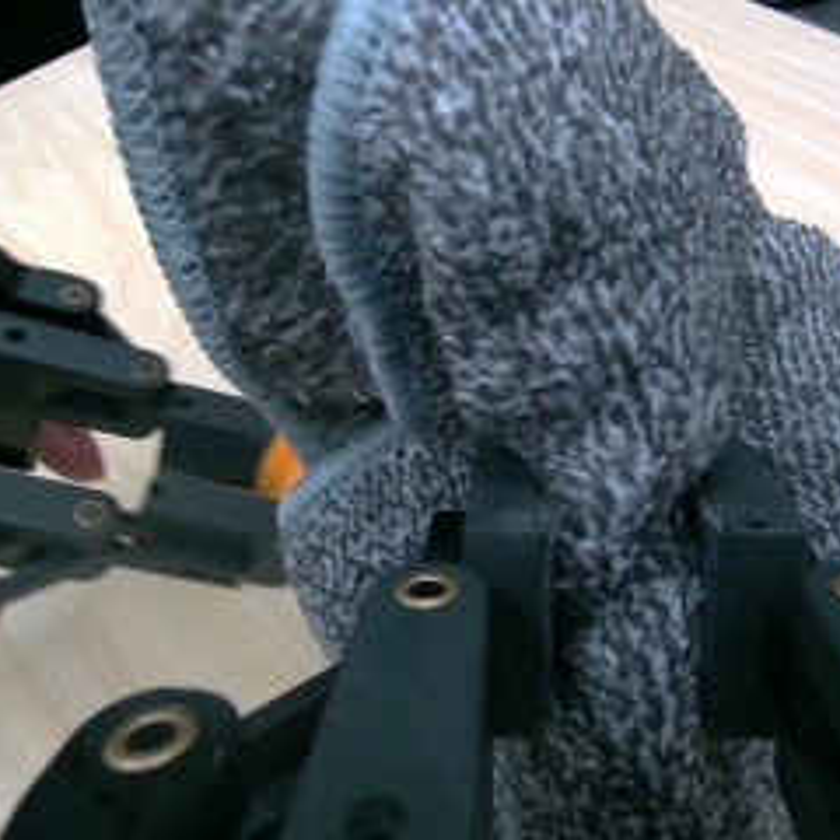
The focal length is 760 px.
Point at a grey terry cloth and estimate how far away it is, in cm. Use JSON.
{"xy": [617, 295], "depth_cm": 7.3}
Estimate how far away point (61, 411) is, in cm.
15.7
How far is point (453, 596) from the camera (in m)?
0.068
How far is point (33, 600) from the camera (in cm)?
24.6
